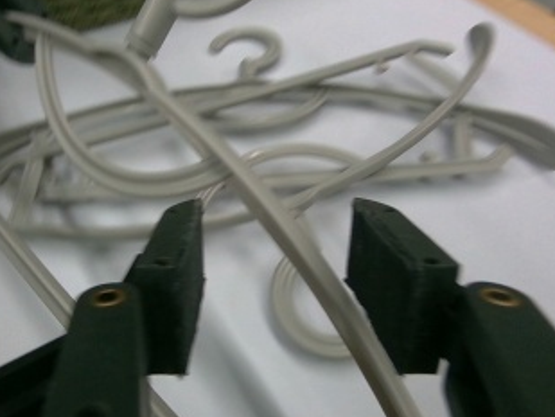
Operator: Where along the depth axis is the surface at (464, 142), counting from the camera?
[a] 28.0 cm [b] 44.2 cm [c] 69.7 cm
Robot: [a]
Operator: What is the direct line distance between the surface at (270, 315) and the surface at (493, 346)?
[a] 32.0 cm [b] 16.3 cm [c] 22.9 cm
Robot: [b]
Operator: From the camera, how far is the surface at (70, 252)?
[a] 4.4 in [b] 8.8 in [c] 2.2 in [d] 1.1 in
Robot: [b]
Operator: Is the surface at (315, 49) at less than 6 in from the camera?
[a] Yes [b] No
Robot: [b]
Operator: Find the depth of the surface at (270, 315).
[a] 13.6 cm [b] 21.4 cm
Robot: [b]
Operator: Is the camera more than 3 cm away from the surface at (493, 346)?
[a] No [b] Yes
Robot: [b]
